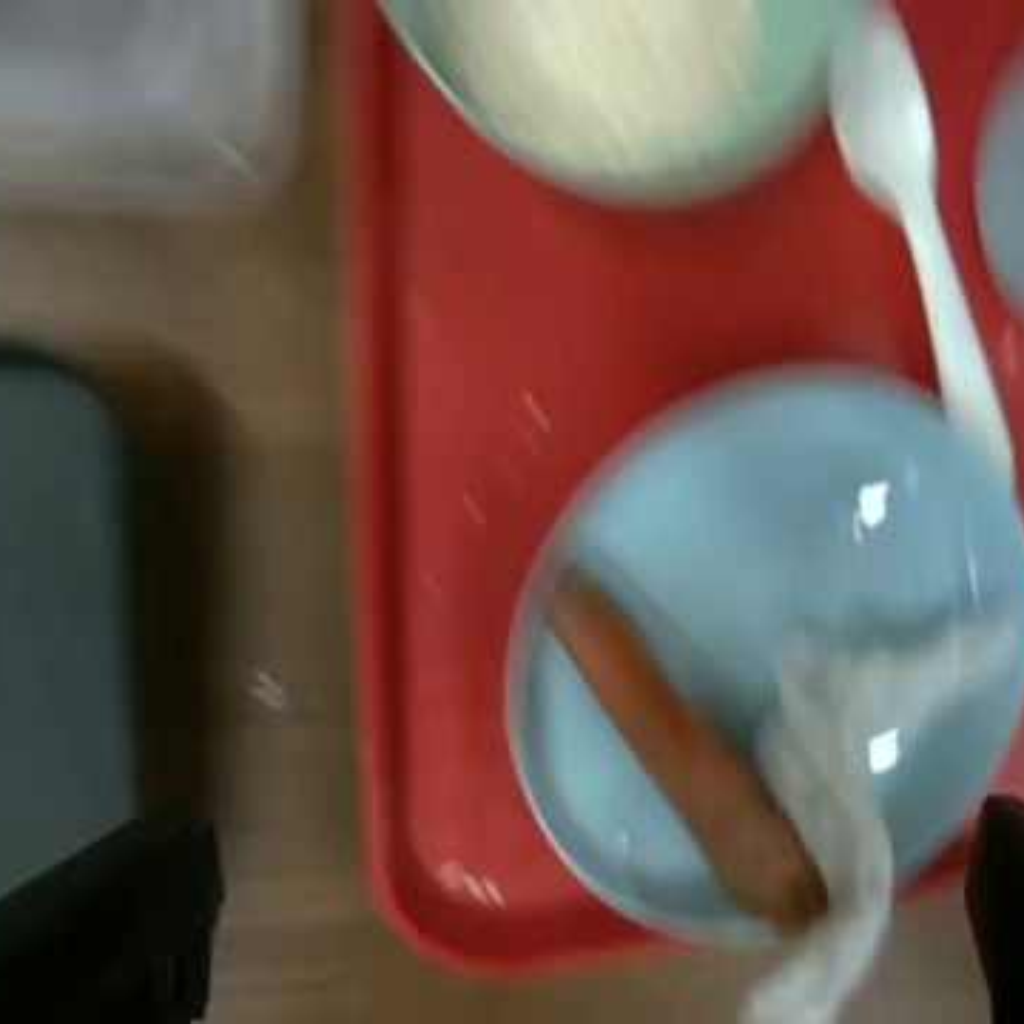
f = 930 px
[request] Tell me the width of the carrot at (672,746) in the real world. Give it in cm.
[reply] 2.7 centimeters.
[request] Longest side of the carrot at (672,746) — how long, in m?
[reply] 0.130 meters.
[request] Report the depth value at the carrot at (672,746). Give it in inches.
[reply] 11.0 inches.
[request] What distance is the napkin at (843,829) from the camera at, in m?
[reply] 0.283 meters.
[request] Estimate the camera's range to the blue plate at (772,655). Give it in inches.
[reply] 12.1 inches.
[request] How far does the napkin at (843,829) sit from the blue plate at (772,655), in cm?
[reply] 5.8 centimeters.
